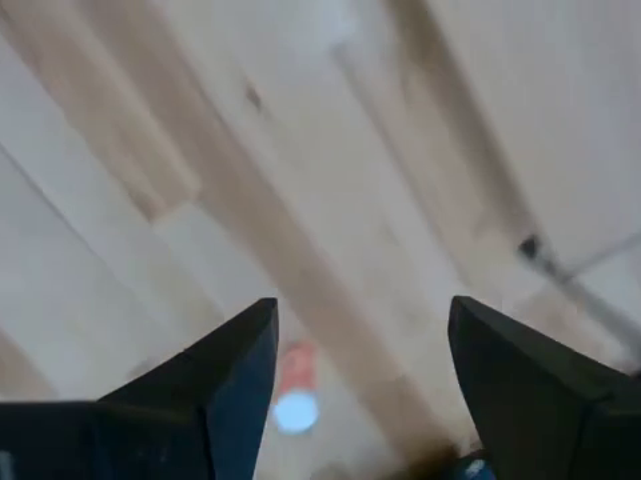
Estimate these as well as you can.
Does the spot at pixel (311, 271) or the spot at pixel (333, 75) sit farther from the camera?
Of the spot at pixel (311, 271) and the spot at pixel (333, 75), the more remote from the camera is the spot at pixel (311, 271).

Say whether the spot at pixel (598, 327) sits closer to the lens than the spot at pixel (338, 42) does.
no

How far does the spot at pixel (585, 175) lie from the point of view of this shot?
Looking through the camera, the spot at pixel (585, 175) is about 23.9 cm away.

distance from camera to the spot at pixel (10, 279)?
Looking through the camera, the spot at pixel (10, 279) is about 29.2 cm away.

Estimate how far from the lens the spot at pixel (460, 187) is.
The spot at pixel (460, 187) has a depth from the camera of 28.6 cm.

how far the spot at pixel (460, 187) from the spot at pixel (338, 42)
Measured point to point, the spot at pixel (460, 187) and the spot at pixel (338, 42) are 12.0 cm apart.

